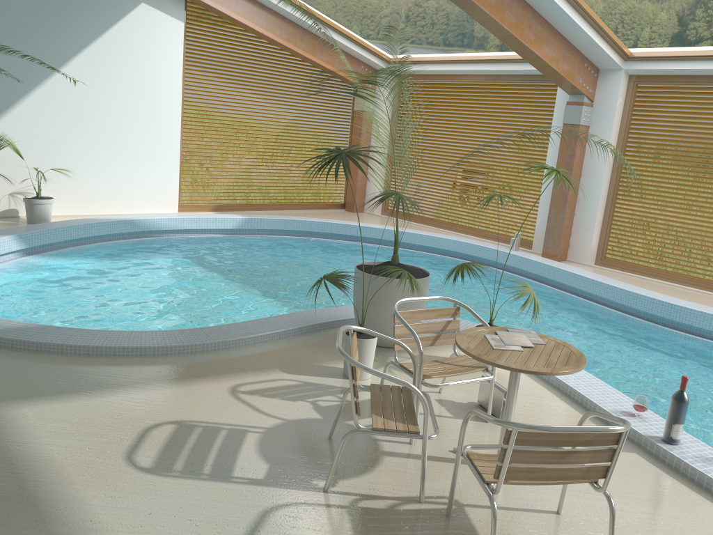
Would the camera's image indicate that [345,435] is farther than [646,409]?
No

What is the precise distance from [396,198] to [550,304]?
4.94 meters

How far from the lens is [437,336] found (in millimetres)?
4176

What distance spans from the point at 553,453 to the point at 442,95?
10.9 m

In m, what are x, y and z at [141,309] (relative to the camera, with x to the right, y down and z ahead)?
(-2.25, 0.44, 6.48)

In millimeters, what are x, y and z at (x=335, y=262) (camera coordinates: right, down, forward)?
(-320, -71, 9619)

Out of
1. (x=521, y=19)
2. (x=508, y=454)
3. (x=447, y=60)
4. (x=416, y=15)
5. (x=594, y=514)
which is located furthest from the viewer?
(x=416, y=15)

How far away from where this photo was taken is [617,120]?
9.58 m

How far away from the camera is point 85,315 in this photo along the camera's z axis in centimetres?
614

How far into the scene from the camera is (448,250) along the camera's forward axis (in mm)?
11031

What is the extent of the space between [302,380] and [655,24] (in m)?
15.2

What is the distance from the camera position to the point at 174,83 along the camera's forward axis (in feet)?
34.7

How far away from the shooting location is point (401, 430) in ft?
10.0

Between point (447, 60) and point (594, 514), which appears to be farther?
point (447, 60)

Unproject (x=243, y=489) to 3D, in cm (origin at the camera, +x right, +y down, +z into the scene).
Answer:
(-56, 110, 307)

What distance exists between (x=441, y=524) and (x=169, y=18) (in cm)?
973

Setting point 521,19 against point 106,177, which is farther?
point 106,177

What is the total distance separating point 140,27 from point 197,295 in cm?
532

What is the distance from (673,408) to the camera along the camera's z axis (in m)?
3.80

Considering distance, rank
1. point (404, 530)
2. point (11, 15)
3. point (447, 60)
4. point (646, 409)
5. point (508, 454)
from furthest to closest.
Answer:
point (447, 60)
point (11, 15)
point (646, 409)
point (404, 530)
point (508, 454)

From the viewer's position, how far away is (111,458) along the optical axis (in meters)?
3.23

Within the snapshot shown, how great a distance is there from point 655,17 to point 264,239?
1167 centimetres

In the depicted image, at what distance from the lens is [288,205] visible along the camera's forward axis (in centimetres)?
1299
